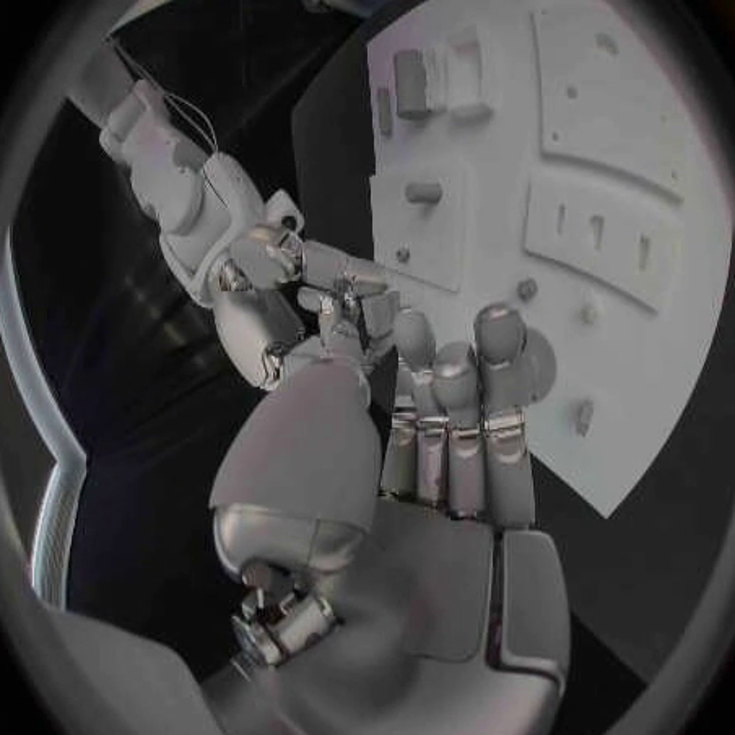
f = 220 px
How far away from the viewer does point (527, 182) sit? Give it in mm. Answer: 125 mm
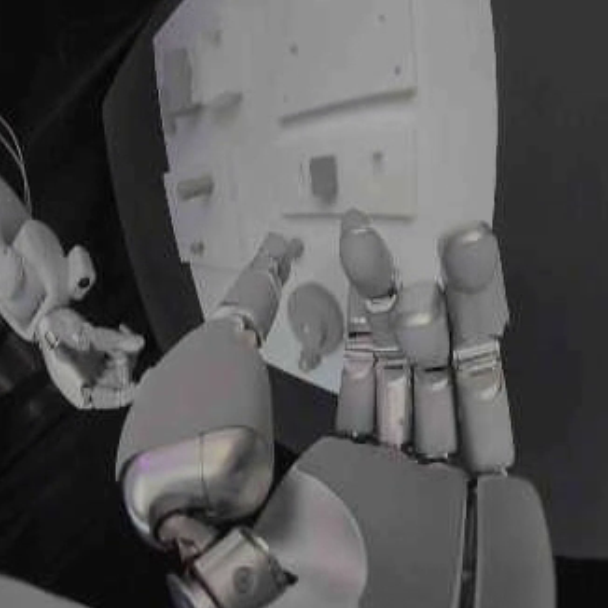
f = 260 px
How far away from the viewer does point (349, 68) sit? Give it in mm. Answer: 139 mm
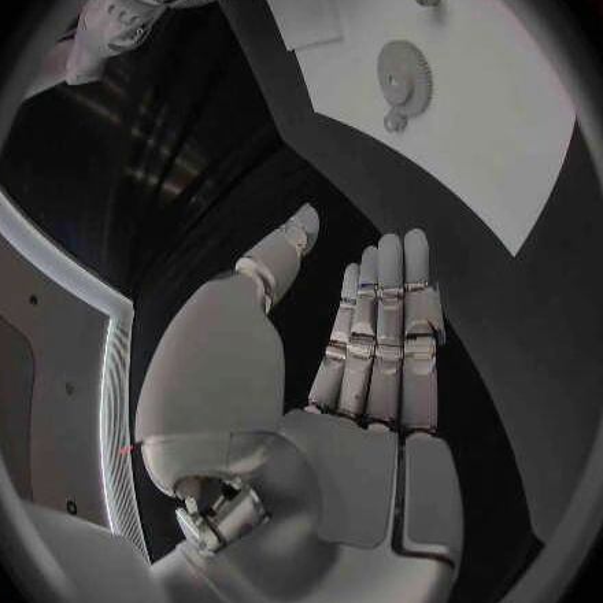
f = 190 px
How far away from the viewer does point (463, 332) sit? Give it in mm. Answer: 246 mm
